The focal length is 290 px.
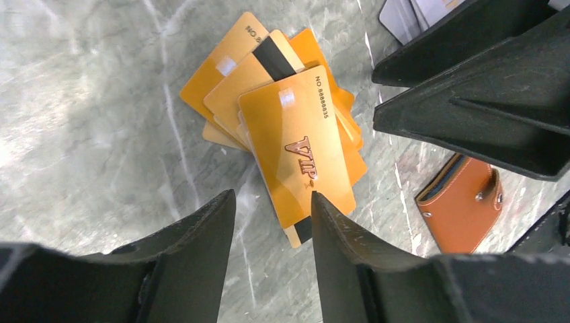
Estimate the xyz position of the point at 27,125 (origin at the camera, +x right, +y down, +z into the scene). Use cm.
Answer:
(-10.4, -1.5, 11.6)

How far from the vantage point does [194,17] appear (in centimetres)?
13.3

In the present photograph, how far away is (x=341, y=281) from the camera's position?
0.264ft

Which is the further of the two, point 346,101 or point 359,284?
point 346,101

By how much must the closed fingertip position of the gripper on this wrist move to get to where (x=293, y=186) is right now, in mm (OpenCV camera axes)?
(12, -4, 24)

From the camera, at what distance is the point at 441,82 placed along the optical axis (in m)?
0.12

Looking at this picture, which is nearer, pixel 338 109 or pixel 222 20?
pixel 222 20

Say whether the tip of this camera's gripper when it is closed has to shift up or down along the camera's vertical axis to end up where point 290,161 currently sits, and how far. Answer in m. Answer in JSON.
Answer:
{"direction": "up", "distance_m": 0.019}

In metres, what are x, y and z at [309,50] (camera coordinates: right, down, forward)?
(0.014, -0.062, 0.160)

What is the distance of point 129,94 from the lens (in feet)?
0.42

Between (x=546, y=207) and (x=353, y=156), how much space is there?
1.175 feet

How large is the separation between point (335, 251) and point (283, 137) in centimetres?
8.7

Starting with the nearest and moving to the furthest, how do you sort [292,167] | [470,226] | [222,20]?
[222,20], [292,167], [470,226]

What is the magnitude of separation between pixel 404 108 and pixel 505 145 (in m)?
0.05

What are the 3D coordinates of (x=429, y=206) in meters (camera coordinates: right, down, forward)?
(0.119, 0.035, 0.237)

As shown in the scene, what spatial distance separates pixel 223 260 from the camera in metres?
0.13

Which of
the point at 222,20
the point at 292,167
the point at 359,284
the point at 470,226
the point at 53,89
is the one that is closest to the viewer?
the point at 359,284

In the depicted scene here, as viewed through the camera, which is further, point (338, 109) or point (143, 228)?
point (338, 109)

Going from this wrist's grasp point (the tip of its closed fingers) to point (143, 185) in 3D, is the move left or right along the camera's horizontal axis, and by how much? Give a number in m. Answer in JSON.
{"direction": "left", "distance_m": 0.063}

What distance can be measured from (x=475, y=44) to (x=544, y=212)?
0.35 m

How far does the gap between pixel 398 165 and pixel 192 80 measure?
162 mm

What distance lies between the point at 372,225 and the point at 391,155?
58 millimetres

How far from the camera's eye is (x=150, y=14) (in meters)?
0.12

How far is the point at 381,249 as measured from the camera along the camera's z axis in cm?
7.6

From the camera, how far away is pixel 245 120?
15.0 cm

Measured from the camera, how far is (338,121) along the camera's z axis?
18.0cm

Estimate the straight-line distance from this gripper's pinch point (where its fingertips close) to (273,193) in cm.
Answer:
2.0
